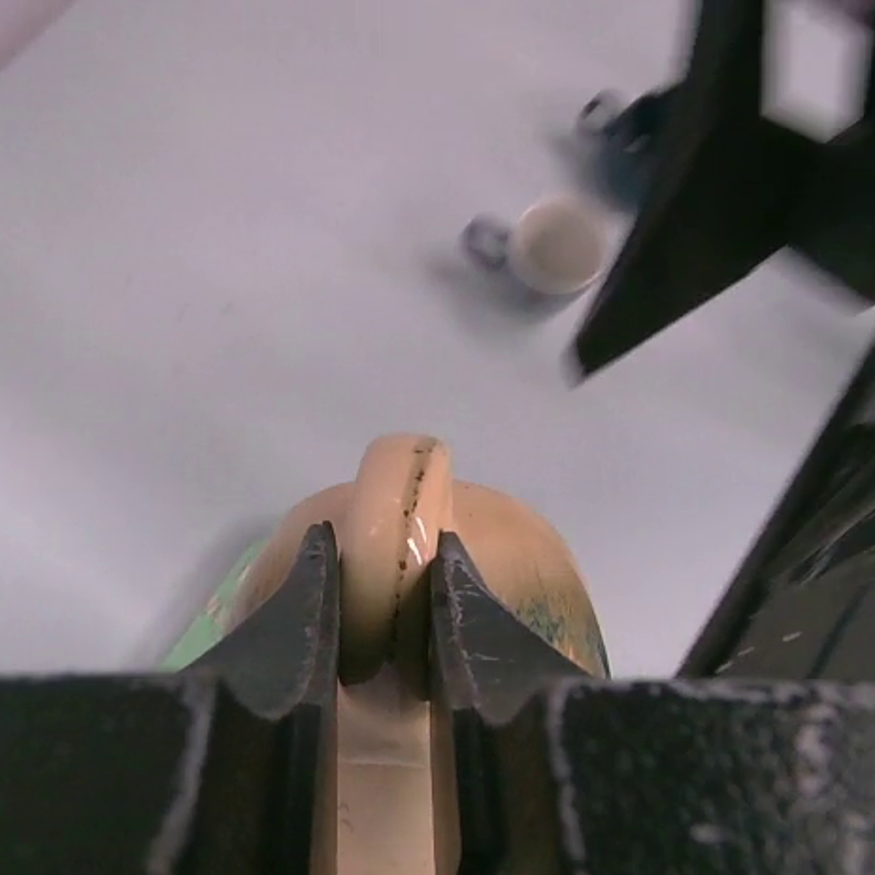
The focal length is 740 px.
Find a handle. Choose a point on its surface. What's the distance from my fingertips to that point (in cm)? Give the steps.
Where the fingertips would meet: pixel (393, 546), depth ≈ 14.9 cm
Handle: pixel (485, 236), depth ≈ 57.7 cm
Forward = object depth - fingertip depth = 57.7 - 14.9 = 42.8 cm
Right of the fingertips ≈ 6.7 cm
Down from the fingertips ≈ -19.1 cm
Total distance = √(forward² + right² + down²) = √(42.8² + 6.7² + (-19.1)²) = 47.3 cm
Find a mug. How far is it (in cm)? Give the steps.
Pixel: (549, 253)
Edge pixels: (527, 209), (549, 299)
Size in pixels = √((549 - 527)² + (299 - 209)²) = 93 px
Real size ≈ 6.3 cm
Distance = focal length · real size / size in pixels = 740 · 6.3 / 93 = 50.1 cm
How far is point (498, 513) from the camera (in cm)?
17.5
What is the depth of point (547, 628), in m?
0.157
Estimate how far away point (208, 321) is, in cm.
55.4
